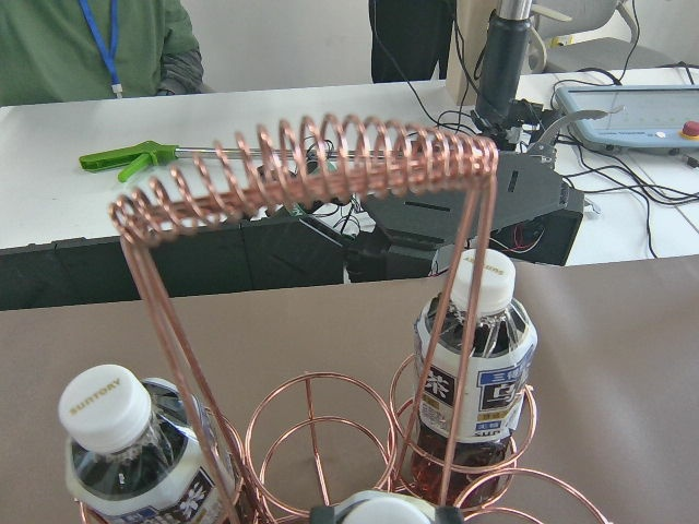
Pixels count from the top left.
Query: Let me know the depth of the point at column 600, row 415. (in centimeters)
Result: around 42.4 cm
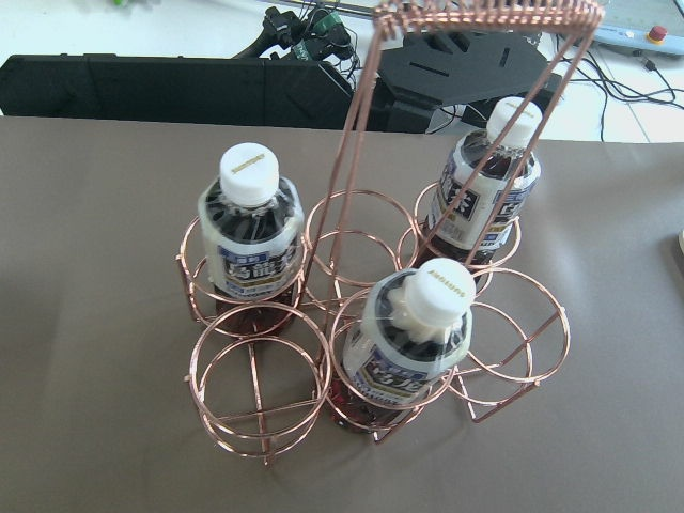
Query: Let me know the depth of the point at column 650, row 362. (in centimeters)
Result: around 48.9 cm
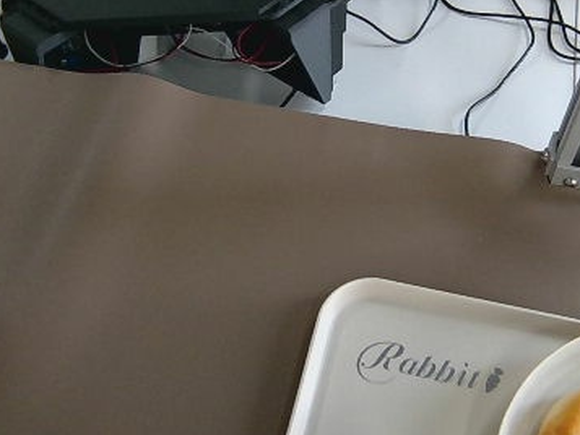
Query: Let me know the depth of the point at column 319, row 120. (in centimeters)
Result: around 57.0 cm
